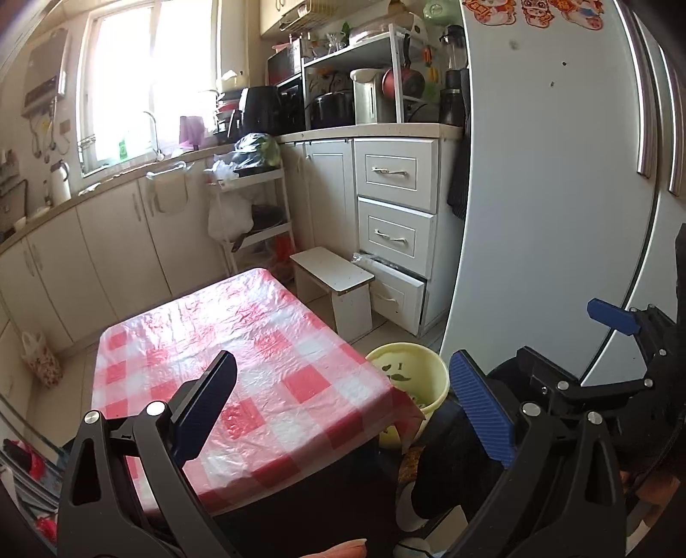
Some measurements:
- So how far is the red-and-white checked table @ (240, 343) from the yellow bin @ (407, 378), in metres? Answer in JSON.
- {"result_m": 0.482}
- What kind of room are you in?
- A kitchen.
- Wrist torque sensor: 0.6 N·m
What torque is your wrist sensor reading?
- My wrist torque sensor reads 0.6 N·m.
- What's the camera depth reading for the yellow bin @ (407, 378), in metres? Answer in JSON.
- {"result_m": 0.704}
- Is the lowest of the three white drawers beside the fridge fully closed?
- No, it's partly open.
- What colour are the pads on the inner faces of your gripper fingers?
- The pads on my gripper fingers are blue.
